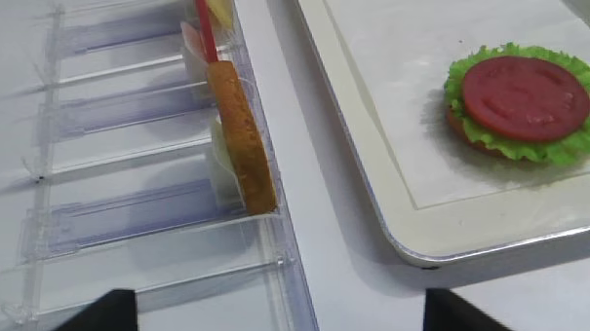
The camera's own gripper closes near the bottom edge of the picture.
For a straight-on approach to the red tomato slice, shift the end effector 0.174 metres to the right and 0.020 metres up.
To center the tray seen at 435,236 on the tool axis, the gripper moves 0.103 metres to the right and 0.059 metres down.
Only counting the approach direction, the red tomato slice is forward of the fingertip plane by 0.235 metres.
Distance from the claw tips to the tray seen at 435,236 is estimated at 0.217 metres.
